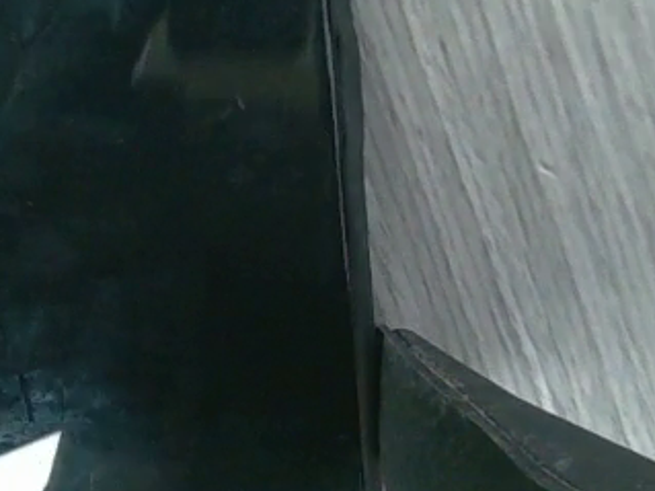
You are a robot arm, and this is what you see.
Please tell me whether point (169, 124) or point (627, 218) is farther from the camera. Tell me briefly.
Probably point (627, 218).
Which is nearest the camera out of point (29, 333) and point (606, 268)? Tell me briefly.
That would be point (29, 333).
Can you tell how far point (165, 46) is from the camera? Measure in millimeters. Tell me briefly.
128 millimeters, roughly.
